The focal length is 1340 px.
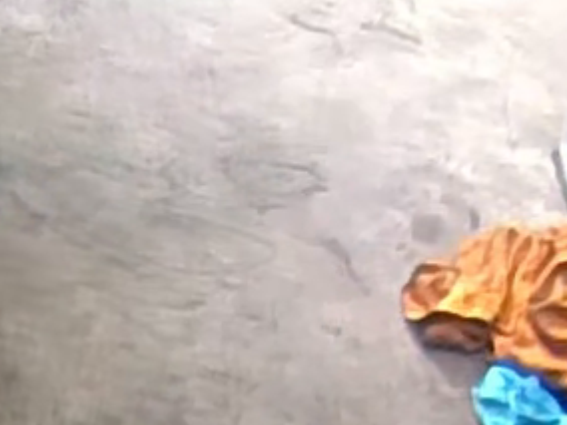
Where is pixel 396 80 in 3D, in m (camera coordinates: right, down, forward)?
(0.105, -0.123, 1.241)

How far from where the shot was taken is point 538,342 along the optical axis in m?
0.992

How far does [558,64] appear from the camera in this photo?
4.079ft

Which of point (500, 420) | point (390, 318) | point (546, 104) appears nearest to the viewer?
point (500, 420)

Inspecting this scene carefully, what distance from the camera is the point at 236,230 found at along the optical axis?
3.669 ft

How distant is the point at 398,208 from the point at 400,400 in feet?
0.642

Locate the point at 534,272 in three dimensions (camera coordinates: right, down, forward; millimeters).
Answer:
(195, 47, 1034)

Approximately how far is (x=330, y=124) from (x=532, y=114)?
18.6 cm

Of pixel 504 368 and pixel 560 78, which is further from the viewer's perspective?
pixel 560 78

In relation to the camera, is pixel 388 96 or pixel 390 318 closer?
pixel 390 318

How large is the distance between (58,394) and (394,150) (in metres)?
0.370

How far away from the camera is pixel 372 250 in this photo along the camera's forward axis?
110.9cm

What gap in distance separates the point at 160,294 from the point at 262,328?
0.086 m

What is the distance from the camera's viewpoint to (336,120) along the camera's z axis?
119.0 centimetres

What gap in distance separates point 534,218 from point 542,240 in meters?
0.090

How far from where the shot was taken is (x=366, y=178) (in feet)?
3.801

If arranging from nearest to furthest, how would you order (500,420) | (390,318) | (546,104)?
(500,420) < (390,318) < (546,104)

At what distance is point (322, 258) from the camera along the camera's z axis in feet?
3.626

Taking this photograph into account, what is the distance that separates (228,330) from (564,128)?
35.2 cm

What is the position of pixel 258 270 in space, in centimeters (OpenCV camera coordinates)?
(-2.0, 4.7, 109.5)

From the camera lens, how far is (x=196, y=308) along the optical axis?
1.067m

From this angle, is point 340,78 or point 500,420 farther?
point 340,78

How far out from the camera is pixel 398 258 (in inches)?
43.50
